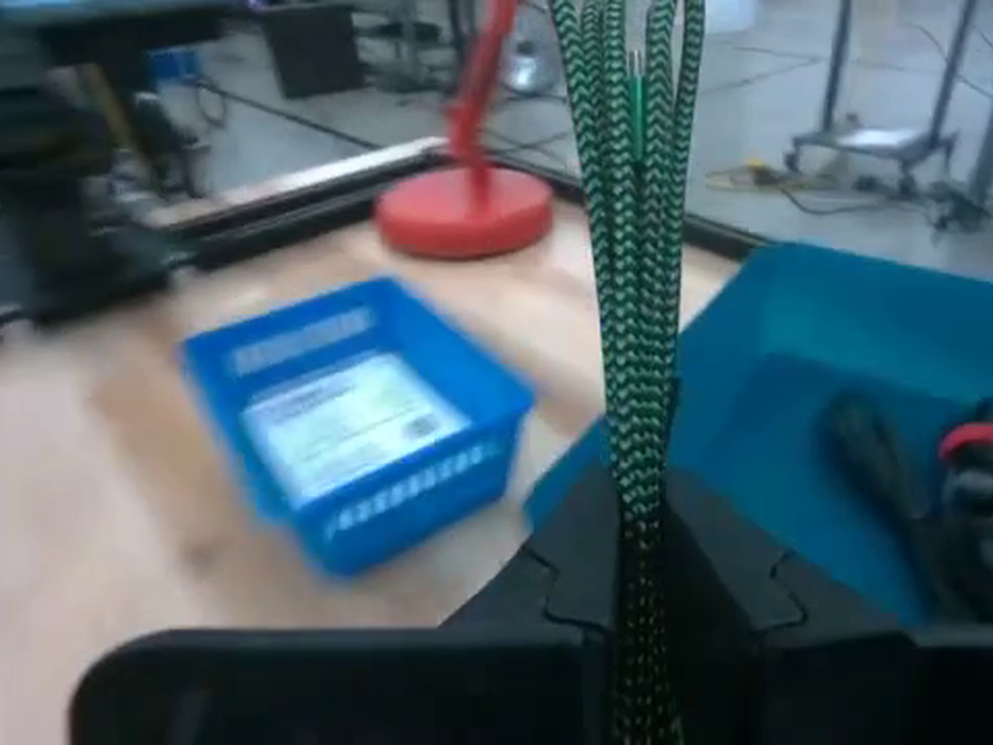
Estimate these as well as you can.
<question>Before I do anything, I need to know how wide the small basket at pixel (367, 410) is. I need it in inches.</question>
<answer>4.5 inches</answer>
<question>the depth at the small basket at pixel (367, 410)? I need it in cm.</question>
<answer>34.2 centimetres</answer>
